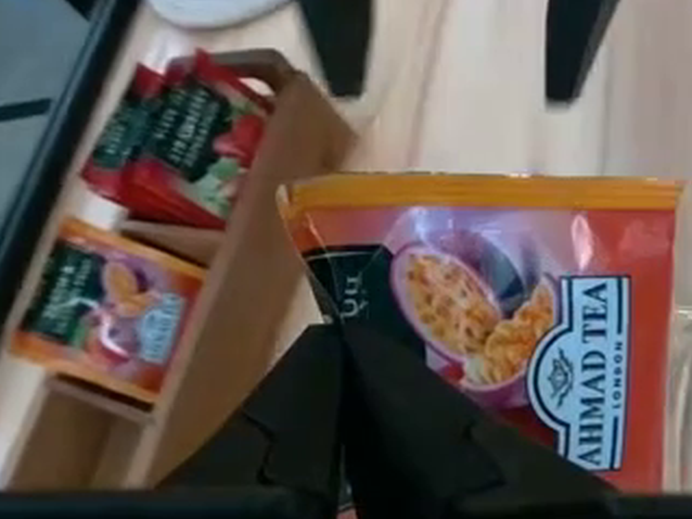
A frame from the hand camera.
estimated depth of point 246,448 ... 7 centimetres
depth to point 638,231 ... 12 centimetres
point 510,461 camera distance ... 7 centimetres
